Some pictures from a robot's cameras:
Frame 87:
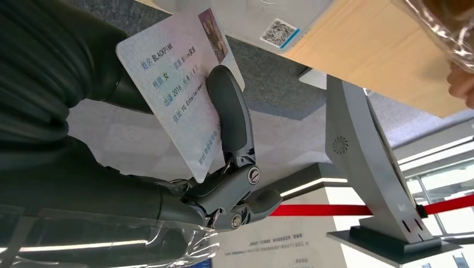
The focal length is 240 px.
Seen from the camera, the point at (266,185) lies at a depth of 4.0 meters.
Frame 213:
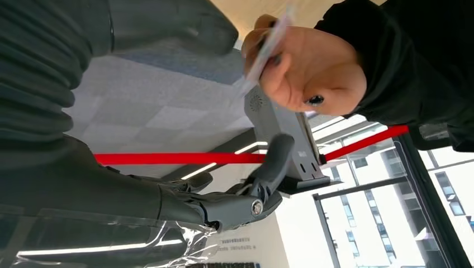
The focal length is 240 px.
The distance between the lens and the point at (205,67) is 1.7 meters.
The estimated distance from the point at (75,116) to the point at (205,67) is 1.3 meters.
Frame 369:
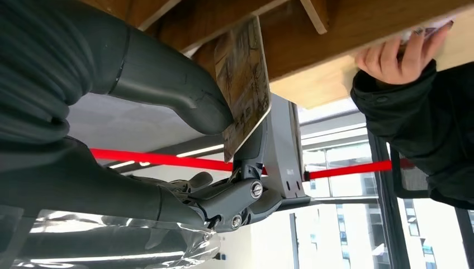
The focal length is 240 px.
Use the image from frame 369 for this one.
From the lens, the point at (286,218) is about 3.9 meters away.
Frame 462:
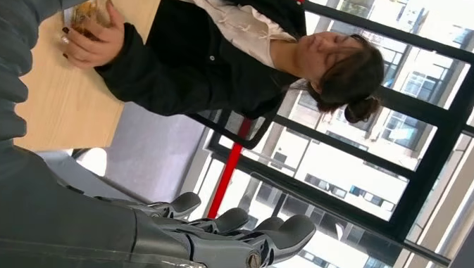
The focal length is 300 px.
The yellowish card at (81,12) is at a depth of 0.5 meters.
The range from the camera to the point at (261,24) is 0.8 meters.
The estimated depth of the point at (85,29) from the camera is 0.5 meters.
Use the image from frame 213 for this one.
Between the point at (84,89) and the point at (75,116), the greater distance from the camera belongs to the point at (75,116).
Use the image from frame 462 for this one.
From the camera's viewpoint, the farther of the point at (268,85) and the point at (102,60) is the point at (268,85).
